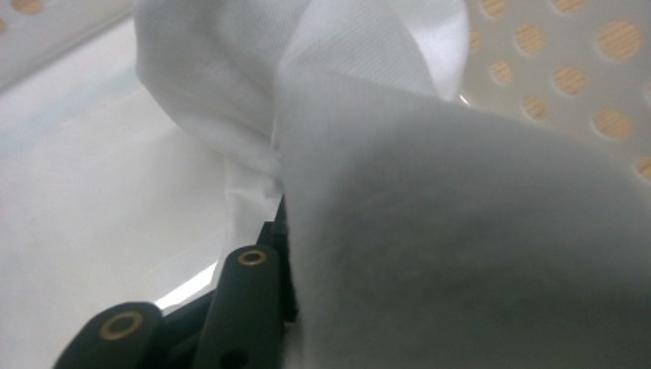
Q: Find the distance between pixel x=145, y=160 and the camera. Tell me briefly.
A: Pixel x=145, y=160 lies at roughly 130 millimetres from the camera.
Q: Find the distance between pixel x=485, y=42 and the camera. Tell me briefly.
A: Pixel x=485, y=42 lies at roughly 88 millimetres from the camera.
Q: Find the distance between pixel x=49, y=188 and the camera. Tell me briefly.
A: Pixel x=49, y=188 lies at roughly 129 millimetres from the camera.
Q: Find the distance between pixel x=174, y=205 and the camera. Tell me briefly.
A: Pixel x=174, y=205 lies at roughly 126 millimetres from the camera.
